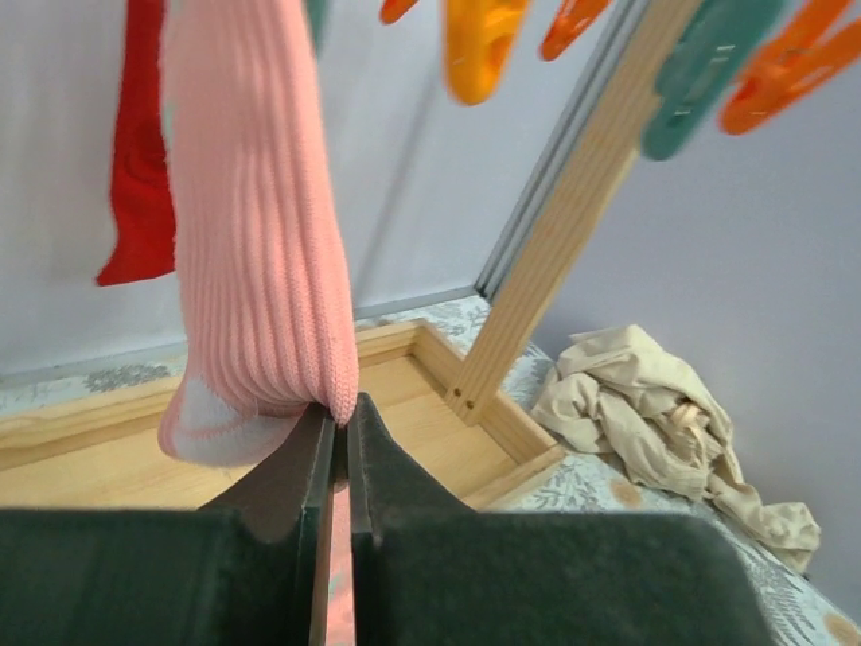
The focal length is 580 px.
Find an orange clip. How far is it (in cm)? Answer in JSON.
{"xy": [795, 63], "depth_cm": 22.5}
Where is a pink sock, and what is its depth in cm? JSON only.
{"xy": [260, 255], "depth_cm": 12.8}
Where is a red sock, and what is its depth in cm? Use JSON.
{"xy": [141, 261], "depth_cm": 45.8}
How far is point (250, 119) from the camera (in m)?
0.13
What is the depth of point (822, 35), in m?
0.21
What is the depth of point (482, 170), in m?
0.79
